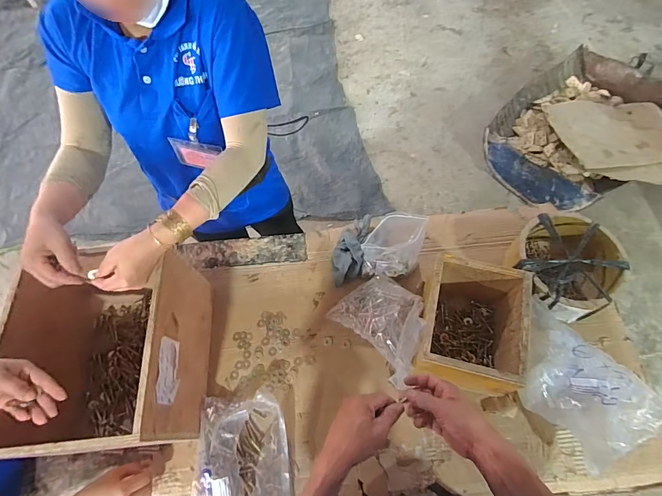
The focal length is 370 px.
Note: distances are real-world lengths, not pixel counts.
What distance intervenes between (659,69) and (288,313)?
2.432m

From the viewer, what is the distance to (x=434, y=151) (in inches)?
75.30

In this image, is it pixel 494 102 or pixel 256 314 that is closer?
pixel 256 314

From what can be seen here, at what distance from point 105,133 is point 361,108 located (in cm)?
149.8

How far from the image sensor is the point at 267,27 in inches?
89.90

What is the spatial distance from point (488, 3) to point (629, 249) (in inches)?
69.65

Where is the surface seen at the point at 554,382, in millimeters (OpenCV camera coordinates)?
(402, 242, 649)

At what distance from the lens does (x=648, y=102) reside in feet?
5.461

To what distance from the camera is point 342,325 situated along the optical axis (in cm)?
82.0

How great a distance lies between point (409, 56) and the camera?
2193mm

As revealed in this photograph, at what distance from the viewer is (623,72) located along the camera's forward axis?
1.728 m

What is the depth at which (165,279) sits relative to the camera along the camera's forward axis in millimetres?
665

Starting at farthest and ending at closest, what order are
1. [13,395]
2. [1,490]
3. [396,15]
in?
[396,15], [1,490], [13,395]

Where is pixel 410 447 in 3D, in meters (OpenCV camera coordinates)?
(0.154, 0.384, 0.708)

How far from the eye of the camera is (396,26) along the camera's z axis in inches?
90.30

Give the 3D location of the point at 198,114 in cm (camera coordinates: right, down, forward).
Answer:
(-23.2, -23.5, 67.7)

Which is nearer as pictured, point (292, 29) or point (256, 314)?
point (256, 314)

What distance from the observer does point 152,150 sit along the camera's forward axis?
747mm

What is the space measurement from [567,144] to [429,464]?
1.573 m

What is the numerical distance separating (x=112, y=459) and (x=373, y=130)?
5.791ft

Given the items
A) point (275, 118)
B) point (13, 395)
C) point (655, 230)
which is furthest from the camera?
point (275, 118)

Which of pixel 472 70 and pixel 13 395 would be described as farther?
pixel 472 70

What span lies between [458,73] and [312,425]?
1996 millimetres
